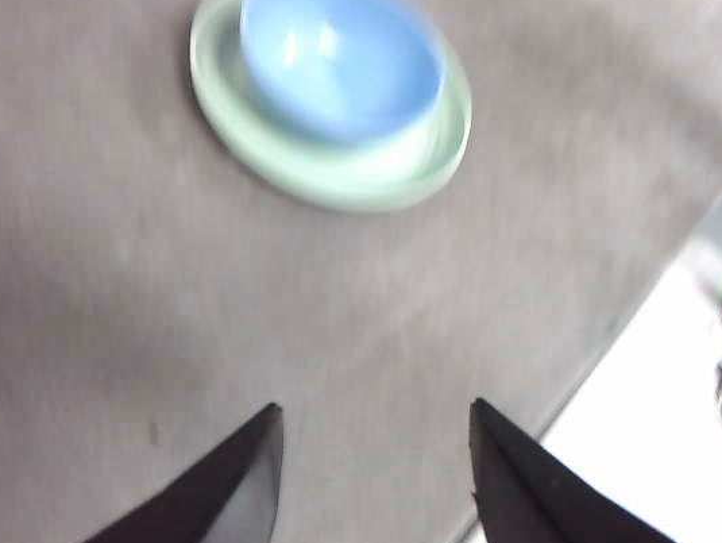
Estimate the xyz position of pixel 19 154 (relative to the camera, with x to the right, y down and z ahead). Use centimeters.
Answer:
(-18.9, -6.5, 34.7)

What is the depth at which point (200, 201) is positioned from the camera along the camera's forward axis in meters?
0.373

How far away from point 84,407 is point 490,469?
260mm

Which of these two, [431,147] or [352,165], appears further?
[431,147]

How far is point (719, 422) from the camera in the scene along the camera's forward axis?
448 mm

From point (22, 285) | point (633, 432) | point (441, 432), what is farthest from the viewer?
point (633, 432)

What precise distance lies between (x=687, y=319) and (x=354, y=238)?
0.280 metres

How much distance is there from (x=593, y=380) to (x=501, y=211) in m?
0.138

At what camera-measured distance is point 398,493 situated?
0.344 meters

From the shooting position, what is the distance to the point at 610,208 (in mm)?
501

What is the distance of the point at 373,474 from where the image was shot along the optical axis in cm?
34.3

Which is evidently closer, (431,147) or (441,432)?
(441,432)

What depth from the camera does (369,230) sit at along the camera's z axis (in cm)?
40.9

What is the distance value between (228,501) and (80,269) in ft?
0.913

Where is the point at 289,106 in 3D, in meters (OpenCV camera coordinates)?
(-0.042, -0.098, 0.365)

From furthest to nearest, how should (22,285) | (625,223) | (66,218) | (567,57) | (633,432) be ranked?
(567,57) > (625,223) > (633,432) > (66,218) > (22,285)

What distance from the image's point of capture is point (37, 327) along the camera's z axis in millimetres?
314

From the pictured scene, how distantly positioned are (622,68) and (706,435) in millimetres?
348

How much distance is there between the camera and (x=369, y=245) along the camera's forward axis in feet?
1.328

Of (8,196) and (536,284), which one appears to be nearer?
(8,196)

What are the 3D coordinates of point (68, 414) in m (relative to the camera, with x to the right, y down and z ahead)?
(-0.142, 0.069, 0.303)

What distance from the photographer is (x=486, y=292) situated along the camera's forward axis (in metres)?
0.422

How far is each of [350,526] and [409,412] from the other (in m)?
0.073
